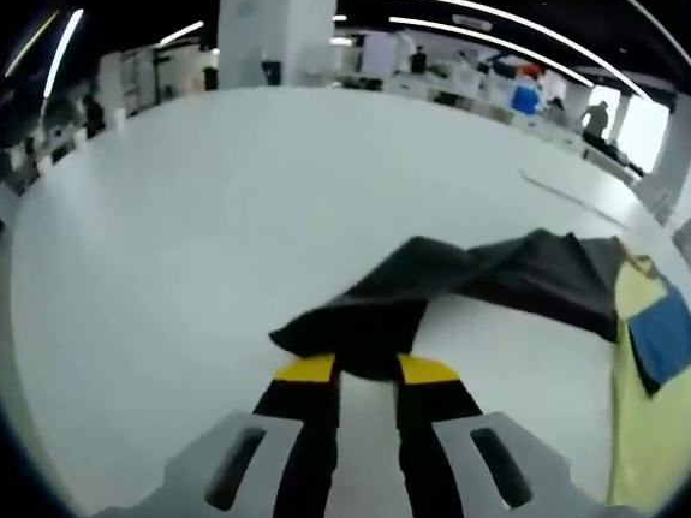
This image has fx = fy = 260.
between the surface at (x=496, y=338) and the surface at (x=220, y=388) which is further from camera
Tell me briefly. Answer: The surface at (x=496, y=338), by depth.
What's nearer the camera in this picture, the dark sleeve @ (x=451, y=285) or the surface at (x=346, y=57)? Tell me briefly. Answer: Going with the dark sleeve @ (x=451, y=285).
The dark sleeve @ (x=451, y=285) to the surface at (x=220, y=388), how far? No need to be exact. Tell me briefly. Answer: 151 millimetres or so.
What's the distance from my viewpoint to the surface at (x=303, y=182)? No need to be exact. Tell me briefly. Answer: The camera is 262 millimetres from the surface at (x=303, y=182).
Could you estimate how far the surface at (x=245, y=390) is from the camera? No need to be exact. Tell me briefly. Answer: The camera is 110 millimetres from the surface at (x=245, y=390).
What's the z-distance of the surface at (x=173, y=343) from the camera? No need to be exact. Tell me briefly. Answer: It's about 123 millimetres away.
What's the range from the camera to the surface at (x=246, y=400)? No need to be exact. Tell me briefly. Answer: Somewhere near 106 millimetres.
Give the 3D distance separating the surface at (x=303, y=182) and the surface at (x=173, y=343). No need to be exact. Tell me briefly. Answer: 201 millimetres
